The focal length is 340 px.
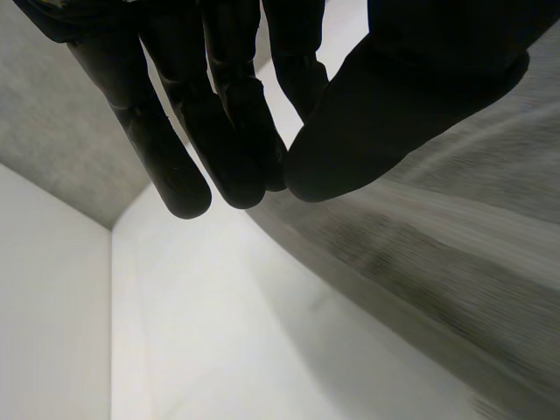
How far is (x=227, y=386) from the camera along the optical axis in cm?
28.5

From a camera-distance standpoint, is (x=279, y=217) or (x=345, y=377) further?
(x=279, y=217)

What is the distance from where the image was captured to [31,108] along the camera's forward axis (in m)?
0.611

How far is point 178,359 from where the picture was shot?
0.348 m

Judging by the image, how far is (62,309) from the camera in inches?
17.73

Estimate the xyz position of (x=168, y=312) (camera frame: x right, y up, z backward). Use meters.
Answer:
(-0.135, -0.120, -0.412)

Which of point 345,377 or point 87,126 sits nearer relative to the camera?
point 345,377

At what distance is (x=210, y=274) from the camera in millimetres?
406

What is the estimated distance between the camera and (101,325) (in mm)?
478

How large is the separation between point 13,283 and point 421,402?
18.68 inches

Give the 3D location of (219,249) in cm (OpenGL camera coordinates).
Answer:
(-7.6, -4.6, -42.6)

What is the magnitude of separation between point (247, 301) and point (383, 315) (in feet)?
0.470

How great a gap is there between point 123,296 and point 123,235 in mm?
183

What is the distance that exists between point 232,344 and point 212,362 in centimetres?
2.6

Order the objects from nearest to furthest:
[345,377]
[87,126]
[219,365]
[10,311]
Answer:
[345,377]
[219,365]
[10,311]
[87,126]

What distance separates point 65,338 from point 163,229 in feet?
0.687

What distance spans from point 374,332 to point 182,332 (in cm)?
22.4

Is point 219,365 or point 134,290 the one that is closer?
point 219,365

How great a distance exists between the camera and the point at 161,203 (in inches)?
25.31

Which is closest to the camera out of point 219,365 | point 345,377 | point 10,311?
point 345,377

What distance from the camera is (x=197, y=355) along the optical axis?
0.332 m

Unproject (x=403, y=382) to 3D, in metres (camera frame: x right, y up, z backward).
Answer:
(0.074, -0.102, -0.205)

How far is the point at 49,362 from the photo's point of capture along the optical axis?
37.3 cm
